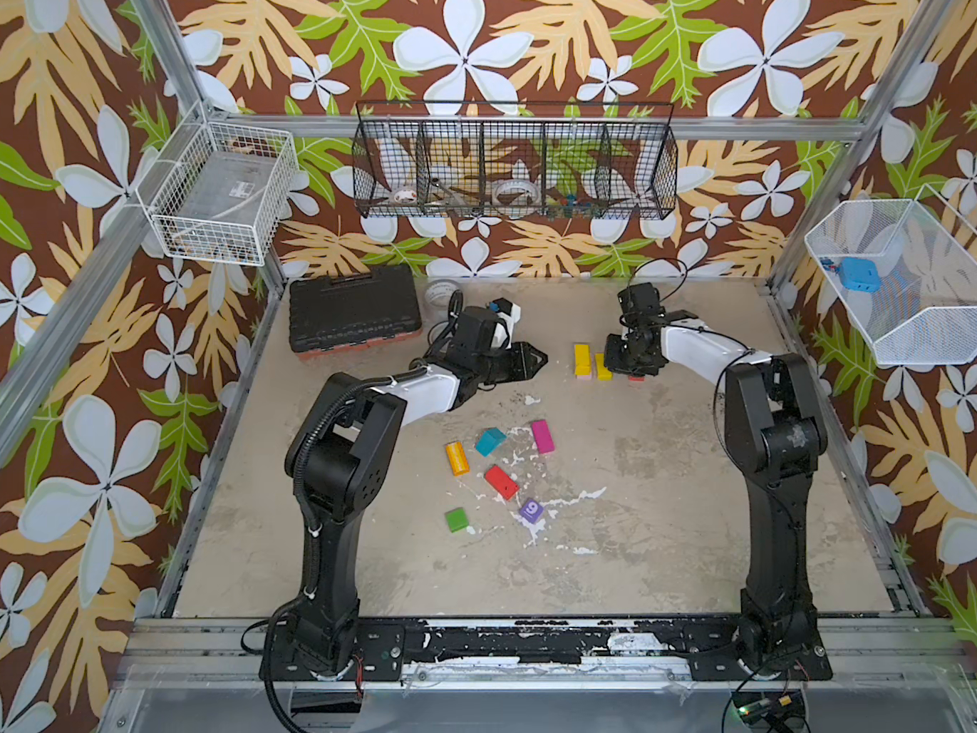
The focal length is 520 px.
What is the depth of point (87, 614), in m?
0.68
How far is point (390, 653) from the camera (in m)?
0.75
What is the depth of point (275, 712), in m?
0.69
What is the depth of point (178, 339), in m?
0.89
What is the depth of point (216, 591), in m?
0.82
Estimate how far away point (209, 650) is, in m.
0.77
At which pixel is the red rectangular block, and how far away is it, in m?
(496, 475), 0.931 m
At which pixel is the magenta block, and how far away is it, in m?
(539, 428), 0.977 m
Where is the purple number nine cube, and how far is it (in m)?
(531, 510), 0.876 m
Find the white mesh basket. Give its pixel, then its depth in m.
(923, 289), 0.830 m
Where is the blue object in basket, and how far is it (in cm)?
(861, 274), 87.6 cm
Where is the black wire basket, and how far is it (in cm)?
(444, 157), 99.8 cm
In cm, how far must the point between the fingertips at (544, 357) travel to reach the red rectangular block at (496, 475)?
23.0
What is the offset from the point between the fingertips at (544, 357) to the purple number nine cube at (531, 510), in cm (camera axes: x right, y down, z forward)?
-2.9, 25.1, -10.0
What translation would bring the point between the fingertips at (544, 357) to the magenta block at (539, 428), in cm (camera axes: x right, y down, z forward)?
-0.8, 13.2, 0.1
